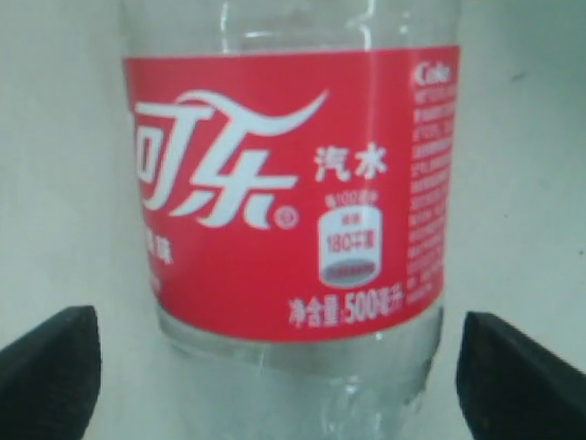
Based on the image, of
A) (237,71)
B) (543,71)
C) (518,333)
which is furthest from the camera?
(543,71)

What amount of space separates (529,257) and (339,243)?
0.087 meters

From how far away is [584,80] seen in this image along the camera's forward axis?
0.130m

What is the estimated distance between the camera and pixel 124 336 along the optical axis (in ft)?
0.531

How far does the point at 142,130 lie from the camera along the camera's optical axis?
0.274 ft

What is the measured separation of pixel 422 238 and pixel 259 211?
1.11 inches

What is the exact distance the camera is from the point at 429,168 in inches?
3.29

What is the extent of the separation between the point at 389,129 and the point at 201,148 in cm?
2.8

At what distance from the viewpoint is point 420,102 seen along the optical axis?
0.078 metres

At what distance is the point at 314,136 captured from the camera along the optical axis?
7.3 centimetres

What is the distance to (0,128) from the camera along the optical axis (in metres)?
0.144

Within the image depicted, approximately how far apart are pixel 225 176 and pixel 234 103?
1.1 centimetres

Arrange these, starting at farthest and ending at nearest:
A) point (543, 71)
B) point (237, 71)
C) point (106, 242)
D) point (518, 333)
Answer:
point (106, 242) > point (543, 71) > point (518, 333) > point (237, 71)

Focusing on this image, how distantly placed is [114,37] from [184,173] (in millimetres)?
74

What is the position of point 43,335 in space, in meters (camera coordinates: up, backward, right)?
(-0.022, -0.098, -0.047)

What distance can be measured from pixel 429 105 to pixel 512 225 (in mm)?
75

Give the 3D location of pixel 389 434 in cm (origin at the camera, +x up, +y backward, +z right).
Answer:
(-6.6, -16.5, 3.0)

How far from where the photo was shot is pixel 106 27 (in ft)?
0.438

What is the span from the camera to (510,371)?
0.100m

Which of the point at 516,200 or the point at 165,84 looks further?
the point at 516,200

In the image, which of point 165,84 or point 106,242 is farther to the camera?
point 106,242

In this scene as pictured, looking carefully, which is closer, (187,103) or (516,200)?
(187,103)

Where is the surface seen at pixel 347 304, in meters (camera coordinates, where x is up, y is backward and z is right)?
(-0.013, -0.083, 0.008)
